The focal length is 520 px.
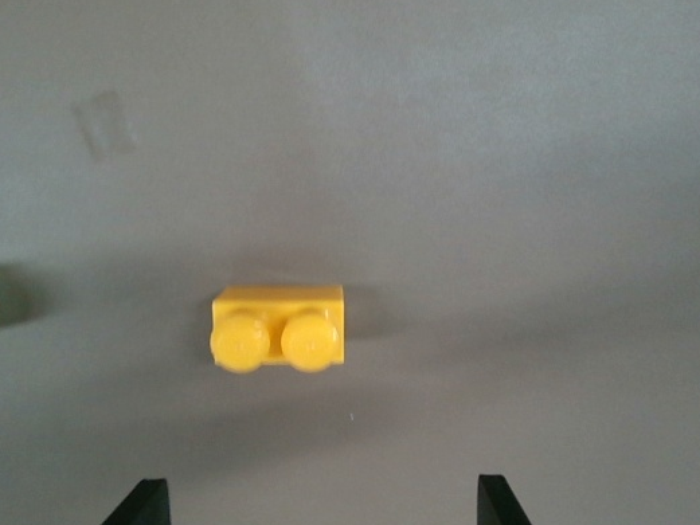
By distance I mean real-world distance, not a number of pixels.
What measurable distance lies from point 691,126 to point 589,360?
5.56 inches

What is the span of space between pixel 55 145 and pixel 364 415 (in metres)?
0.216

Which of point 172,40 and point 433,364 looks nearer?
point 172,40

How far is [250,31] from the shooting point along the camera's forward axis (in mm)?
263

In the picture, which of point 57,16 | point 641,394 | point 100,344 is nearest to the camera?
point 57,16

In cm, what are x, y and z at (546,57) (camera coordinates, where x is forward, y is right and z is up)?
(27.4, 10.2, 10.7)

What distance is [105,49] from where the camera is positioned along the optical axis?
259 millimetres

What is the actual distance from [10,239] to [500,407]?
0.283 meters

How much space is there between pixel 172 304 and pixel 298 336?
0.085 m

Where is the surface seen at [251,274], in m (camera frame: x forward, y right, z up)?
(0.281, -0.053, -0.007)

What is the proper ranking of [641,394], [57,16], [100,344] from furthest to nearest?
[641,394] → [100,344] → [57,16]

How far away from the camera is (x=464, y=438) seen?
30.3cm

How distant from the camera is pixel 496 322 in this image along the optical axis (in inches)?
11.57

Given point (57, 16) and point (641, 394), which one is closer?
point (57, 16)

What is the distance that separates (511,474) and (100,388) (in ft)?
0.802

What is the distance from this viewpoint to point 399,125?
27.4cm

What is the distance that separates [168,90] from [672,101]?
10.45 inches

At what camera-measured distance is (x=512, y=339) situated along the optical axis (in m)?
0.296

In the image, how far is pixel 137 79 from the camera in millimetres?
262

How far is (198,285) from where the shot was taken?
11.01 inches

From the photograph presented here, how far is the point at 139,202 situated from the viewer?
27.1cm

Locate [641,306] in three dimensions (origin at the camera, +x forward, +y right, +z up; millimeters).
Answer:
(298, 170, -26)

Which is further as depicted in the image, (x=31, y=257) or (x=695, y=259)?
(x=695, y=259)
